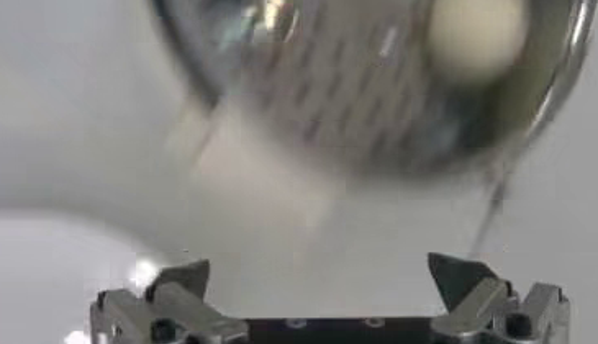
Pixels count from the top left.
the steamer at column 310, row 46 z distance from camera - 14 inches
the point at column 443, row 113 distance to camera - 15 inches
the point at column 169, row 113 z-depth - 18 inches
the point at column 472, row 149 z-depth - 14 inches
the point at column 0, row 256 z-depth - 15 inches
